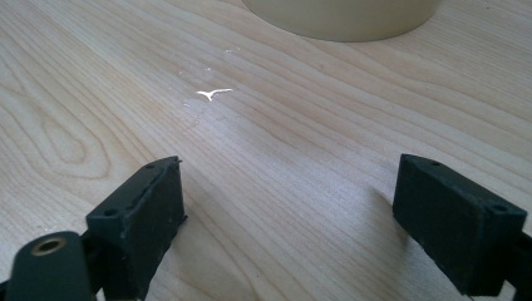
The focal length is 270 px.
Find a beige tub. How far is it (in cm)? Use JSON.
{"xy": [339, 15], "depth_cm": 13.5}
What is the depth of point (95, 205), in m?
0.102
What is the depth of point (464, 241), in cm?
6.5
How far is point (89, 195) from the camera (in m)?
0.104
